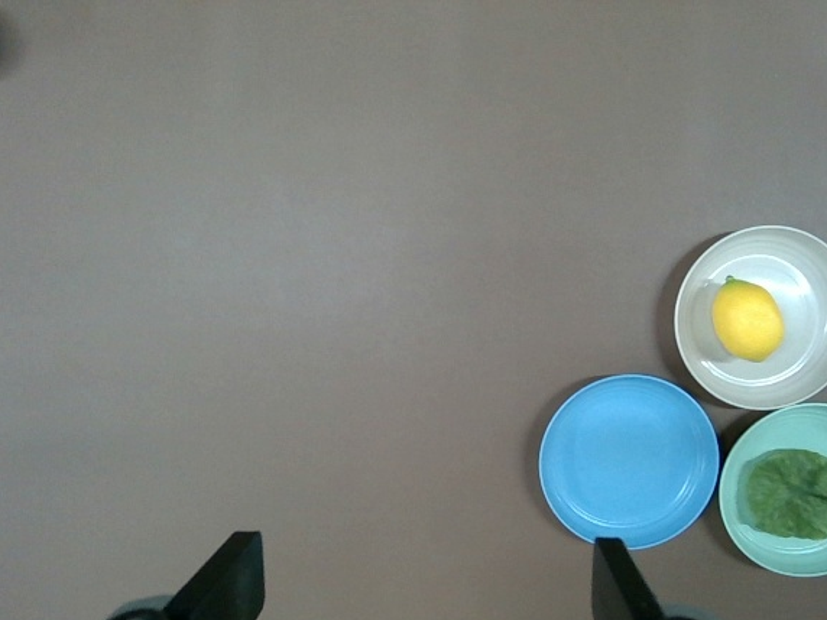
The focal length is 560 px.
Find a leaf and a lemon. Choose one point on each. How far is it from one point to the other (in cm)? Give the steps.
Leaf: at (795, 487), depth ≈ 62.8 cm
Lemon: at (743, 311), depth ≈ 56.1 cm
Offset in the image plane ≈ 21.6 cm
Depth offset = 62.8 - 56.1 = 6.7 cm
Total distance = √(offset in the image plane² + depth offset²) = √(21.6² + 6.7²) = 22.6 cm
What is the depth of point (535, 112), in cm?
60.5
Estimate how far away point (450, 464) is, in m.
0.644
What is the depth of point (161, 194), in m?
0.622
